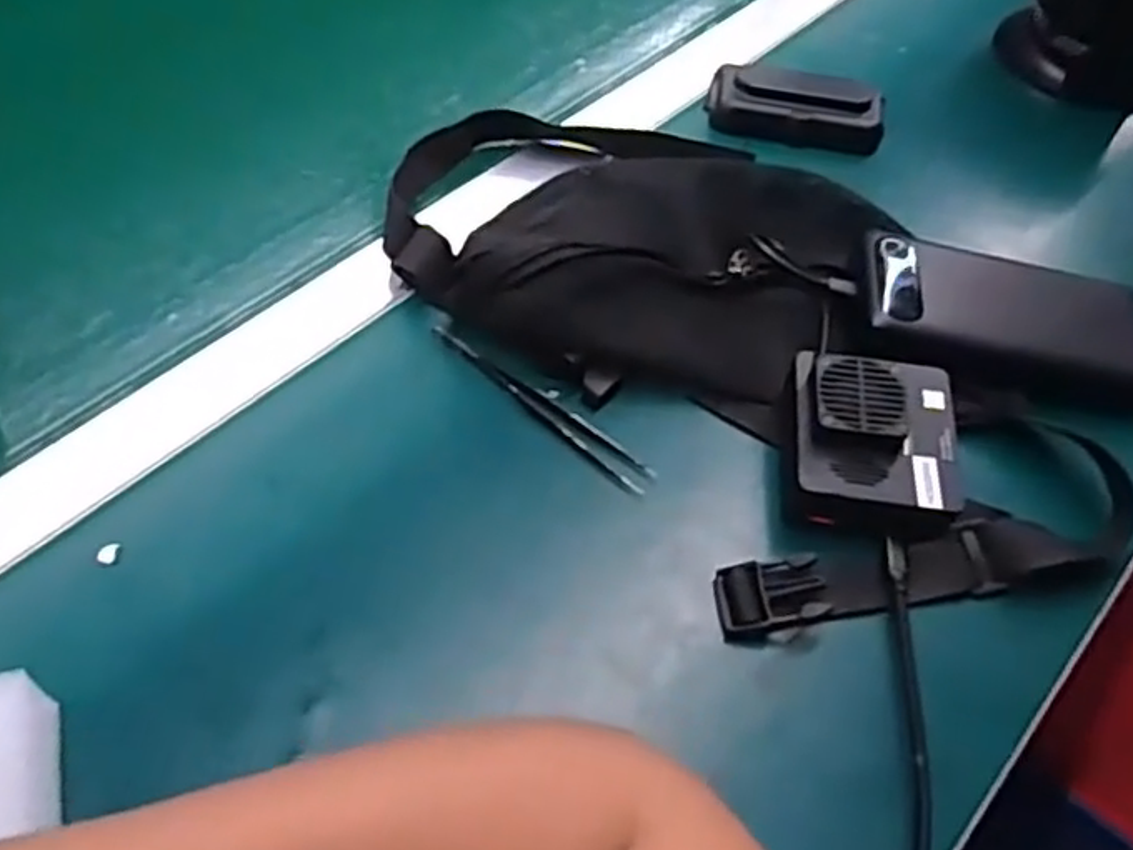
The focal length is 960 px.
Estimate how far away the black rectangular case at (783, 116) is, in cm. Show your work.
Edge pixels: (706, 94), (884, 125)
True size across the line of sight ~ 11.1 cm
Size in the image = sqrt((884 - 706)**2 + (125 - 94)**2) = 181 px
Distance from the camera = focal length * true size / size in the image = 960 * 11.1 / 181 = 58.9 cm
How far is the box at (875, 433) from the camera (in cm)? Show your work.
Edge pixels: (878, 359), (878, 532)
True size across the line of sight ~ 7.7 cm
Size in the image = 532 - 359 = 173 px
Distance from the camera = focal length * true size / size in the image = 960 * 7.7 / 173 = 42.7 cm
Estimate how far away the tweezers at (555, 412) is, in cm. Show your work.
Edge pixels: (440, 322), (644, 486)
True size across the line of sight ~ 12.4 cm
Size in the image = sqrt((644 - 440)**2 + (486 - 322)**2) = 262 px
Distance from the camera = focal length * true size / size in the image = 960 * 12.4 / 262 = 45.4 cm
